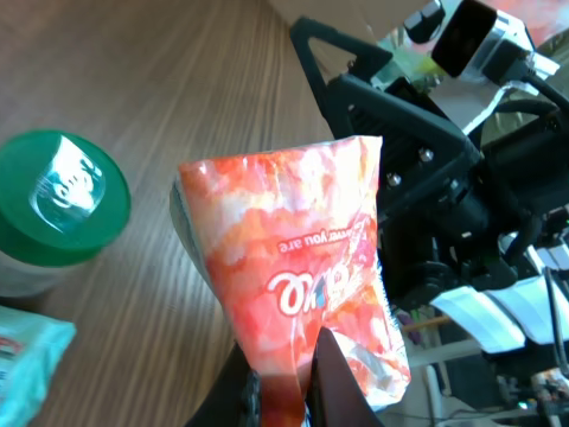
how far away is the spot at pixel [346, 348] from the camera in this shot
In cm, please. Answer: I'd estimate 9.4 centimeters.
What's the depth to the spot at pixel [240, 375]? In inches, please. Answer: Roughly 2.8 inches.
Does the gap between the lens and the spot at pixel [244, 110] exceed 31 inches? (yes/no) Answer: No.
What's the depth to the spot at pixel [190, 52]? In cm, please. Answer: I'd say 44.7 centimeters.
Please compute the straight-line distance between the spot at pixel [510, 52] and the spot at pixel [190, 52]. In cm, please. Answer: Close to 34.7 centimeters.
